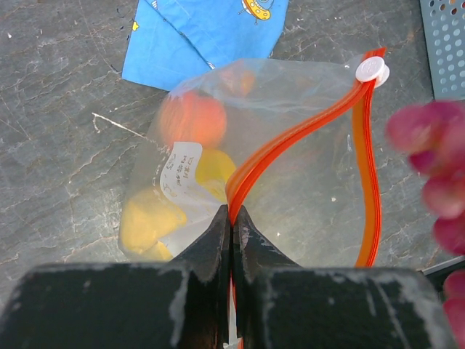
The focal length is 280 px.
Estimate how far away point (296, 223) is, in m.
0.400
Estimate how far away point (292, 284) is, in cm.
3.2
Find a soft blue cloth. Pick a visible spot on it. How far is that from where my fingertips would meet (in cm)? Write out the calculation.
Where the fingertips would meet: at (232, 210), depth ~ 14.9 cm
Soft blue cloth: at (183, 39), depth ~ 36.1 cm
Ahead = object depth - fingertip depth = 36.1 - 14.9 = 21.2 cm
Right of the fingertips ~ -6.6 cm
Down from the fingertips ~ -19.1 cm
Distance = sqrt(ahead**2 + right**2 + down**2) = sqrt(21.2**2 + (-6.6)**2 + (-19.1)**2) = 29.3 cm
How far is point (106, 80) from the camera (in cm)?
34.4
